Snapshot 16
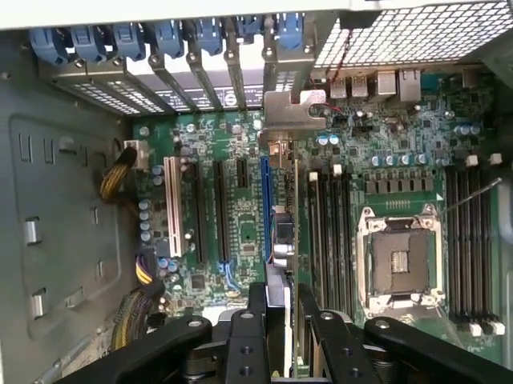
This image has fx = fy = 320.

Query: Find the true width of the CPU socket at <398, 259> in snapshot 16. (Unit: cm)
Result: 7.7 centimetres
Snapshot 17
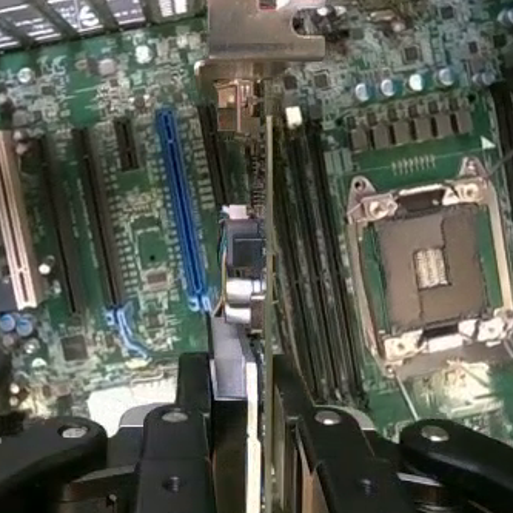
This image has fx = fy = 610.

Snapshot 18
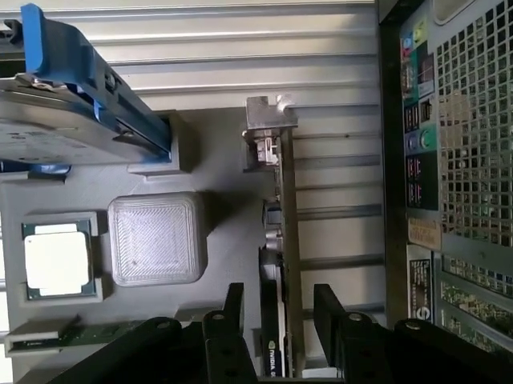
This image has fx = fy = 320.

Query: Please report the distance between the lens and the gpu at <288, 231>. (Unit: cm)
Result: 16.3 centimetres
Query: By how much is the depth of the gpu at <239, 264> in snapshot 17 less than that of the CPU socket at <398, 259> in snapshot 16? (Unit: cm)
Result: 13.4 centimetres
